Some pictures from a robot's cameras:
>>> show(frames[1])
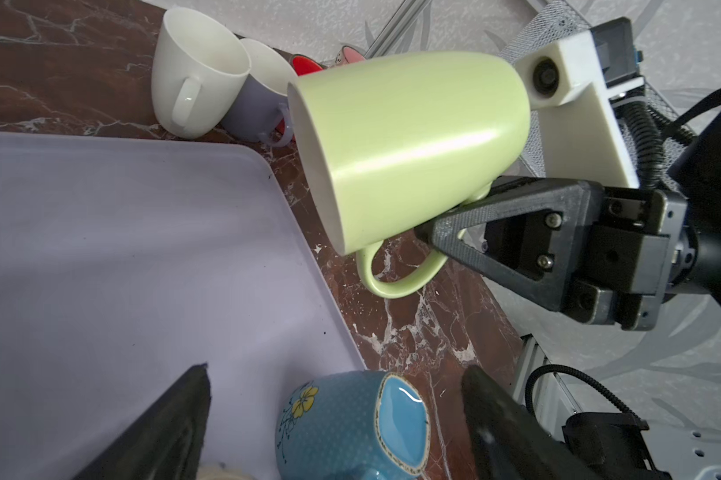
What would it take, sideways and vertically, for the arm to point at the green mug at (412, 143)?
28 millimetres to the right / 60 millimetres up
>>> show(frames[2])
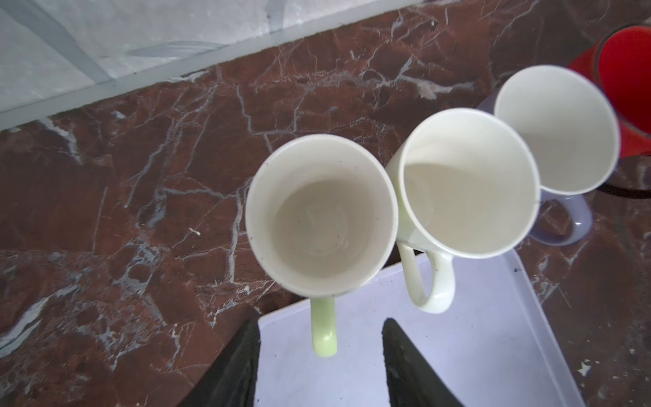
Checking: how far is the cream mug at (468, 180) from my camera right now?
approx. 170 millimetres
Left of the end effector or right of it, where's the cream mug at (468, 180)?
right
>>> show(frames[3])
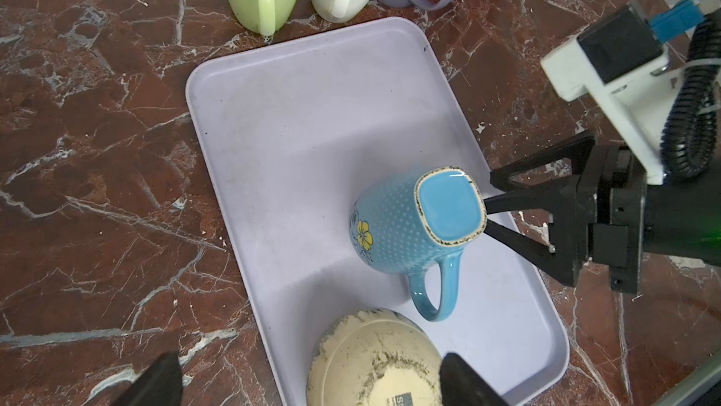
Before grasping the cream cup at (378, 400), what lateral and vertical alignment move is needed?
40 millimetres to the right / 103 millimetres down
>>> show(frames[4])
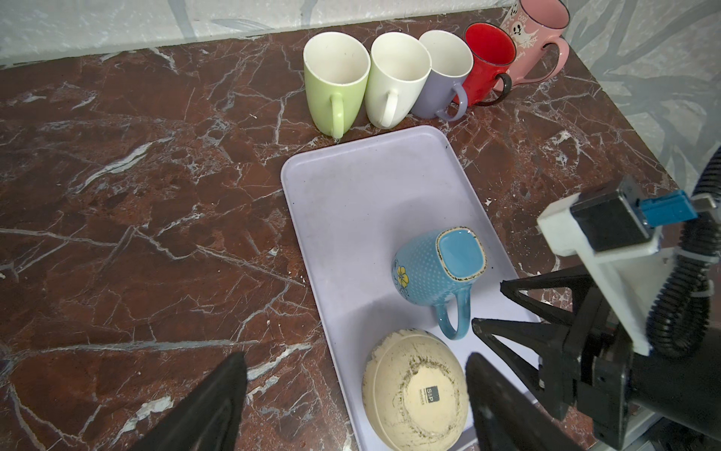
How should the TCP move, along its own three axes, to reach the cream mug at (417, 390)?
51 millimetres to the right / 126 millimetres down / 71 millimetres forward
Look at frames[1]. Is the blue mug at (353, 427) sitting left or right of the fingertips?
right
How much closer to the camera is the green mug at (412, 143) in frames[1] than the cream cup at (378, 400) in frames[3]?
82 millimetres
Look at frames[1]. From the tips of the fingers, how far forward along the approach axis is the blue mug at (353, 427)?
approx. 52 millimetres
